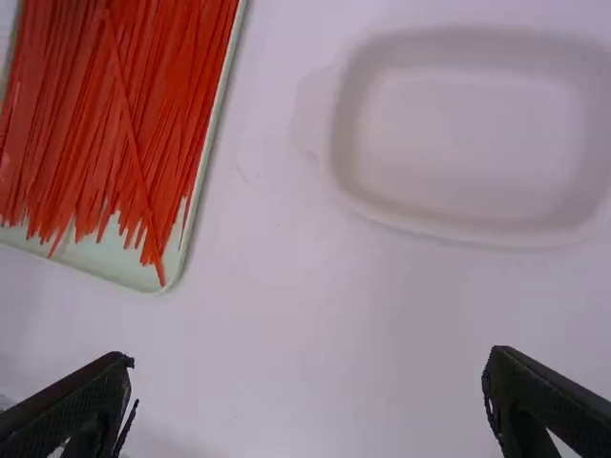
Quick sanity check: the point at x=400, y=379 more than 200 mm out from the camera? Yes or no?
yes
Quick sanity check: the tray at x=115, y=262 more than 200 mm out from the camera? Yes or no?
yes
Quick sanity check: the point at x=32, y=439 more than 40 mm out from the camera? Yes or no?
yes
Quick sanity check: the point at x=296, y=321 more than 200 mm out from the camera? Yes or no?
yes
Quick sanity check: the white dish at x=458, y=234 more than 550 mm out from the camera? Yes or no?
no
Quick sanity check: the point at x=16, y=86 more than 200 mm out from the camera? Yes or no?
yes
